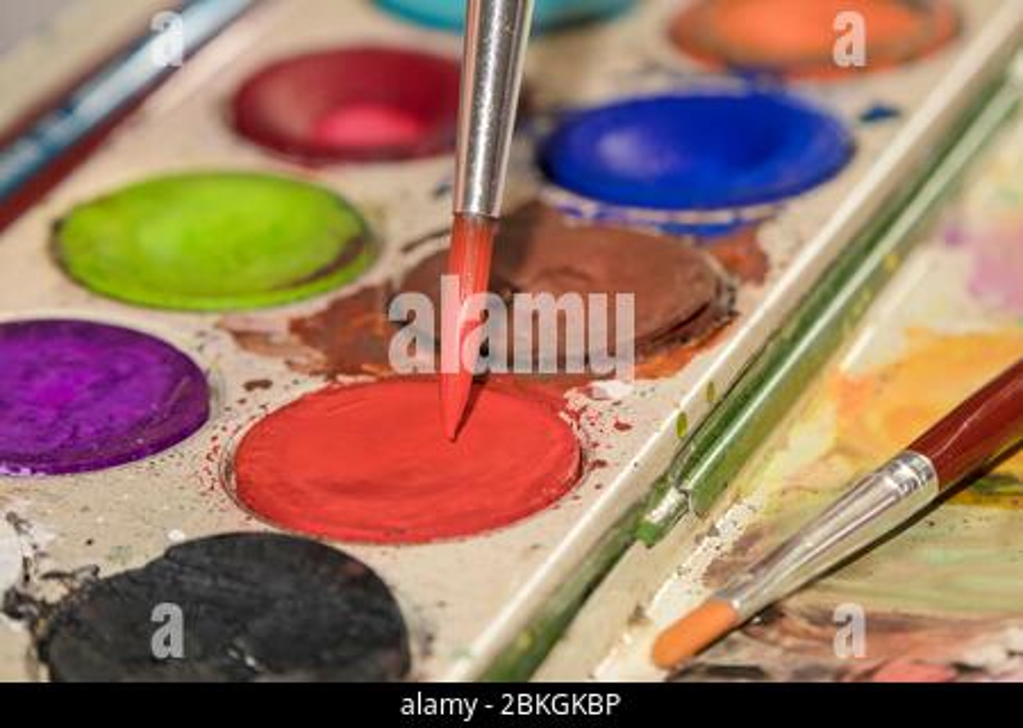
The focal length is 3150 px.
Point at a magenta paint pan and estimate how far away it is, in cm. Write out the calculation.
Location: (351, 105)
Edges: (233, 110), (458, 101)
Size in pixels = √((458 - 233)² + (110 - 101)²) = 225 px
Actual size ≈ 2.4 cm
Distance from the camera = focal length · actual size / size in pixels = 3150 · 2.4 / 225 = 33.6 cm
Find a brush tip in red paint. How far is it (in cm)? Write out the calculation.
Location: (464, 315)
Edges: (451, 440), (476, 217)
Size in pixels = √((476 - 451)² + (440 - 217)²) = 224 px
Actual size ≈ 1.9 cm
Distance from the camera = focal length · actual size / size in pixels = 3150 · 1.9 / 224 = 26.7 cm
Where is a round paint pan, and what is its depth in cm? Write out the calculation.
Location: (228, 619)
Edges: (32, 629), (401, 615)
Size in pixels = √((401 - 32)² + (629 - 615)²) = 369 px
Actual size ≈ 2.8 cm
Distance from the camera = focal length · actual size / size in pixels = 3150 · 2.8 / 369 = 23.9 cm
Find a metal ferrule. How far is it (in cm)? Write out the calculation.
Location: (837, 533)
Edges: (733, 606), (933, 467)
Size in pixels = √((933 - 733)² + (606 - 467)²) = 244 px
Actual size ≈ 2.0 cm
Distance from the camera = focal length · actual size / size in pixels = 3150 · 2.0 / 244 = 25.8 cm
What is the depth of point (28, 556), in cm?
25.3
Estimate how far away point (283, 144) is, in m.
0.32
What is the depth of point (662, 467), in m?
0.27
